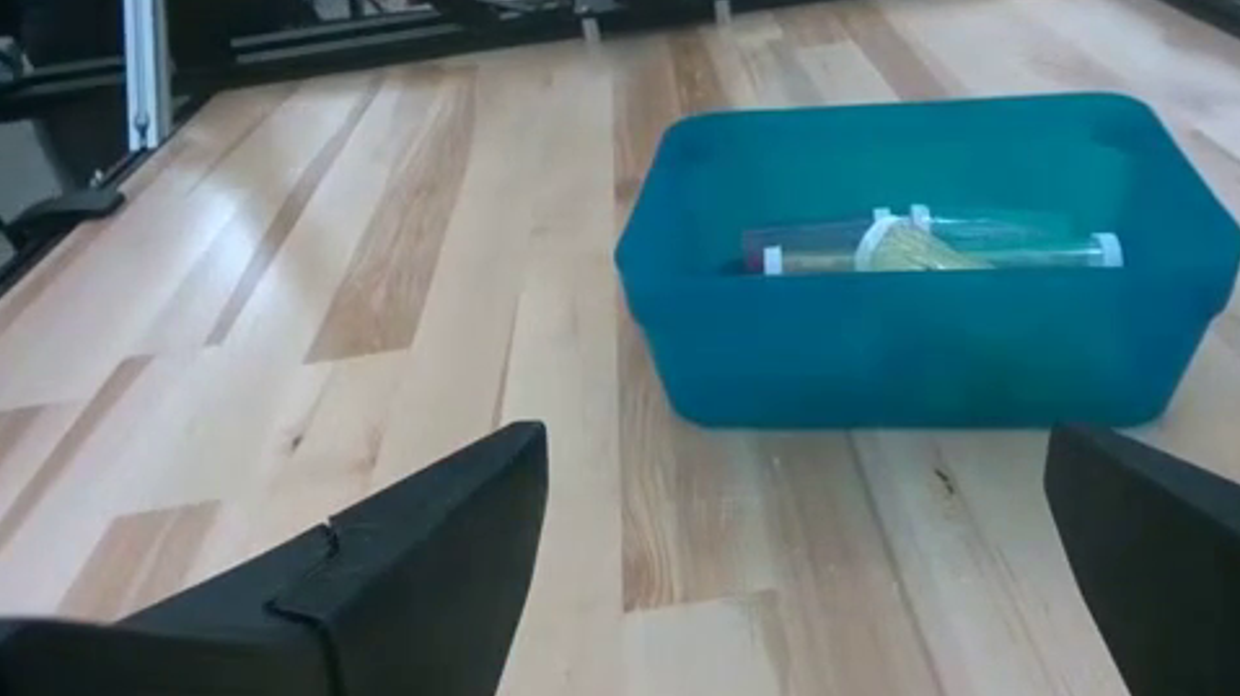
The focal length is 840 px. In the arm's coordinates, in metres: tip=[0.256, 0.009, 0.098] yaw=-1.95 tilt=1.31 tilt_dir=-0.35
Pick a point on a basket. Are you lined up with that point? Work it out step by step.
Basket: at (925, 366)
Spot straight below the gripper: below the picture
Gap right in the picture ~ 0.045 m
Gap up in the picture ~ 0.125 m
Picture right, in the arm's axes = (cos(yaw), sin(yaw)) = (cos(-1.95), sin(-1.95)) = (-0.370, -0.929)
Picture up, in the arm's axes = (-sin(yaw), cos(yaw)) = (0.929, -0.370)
Move = gap right * picture right + gap up * picture up = 0.045 * (-0.370, -0.929) + 0.125 * (0.929, -0.370) = (0.099, -0.088) m
New position = tip + move = (0.256, 0.009) + (0.099, -0.088) = (0.355, -0.079) m
Length of the move = sqrt(0.099**2 + (-0.088)**2) = 0.132 m
Lined up (within 0.02 m)? 0.132 >= 0.02, so no
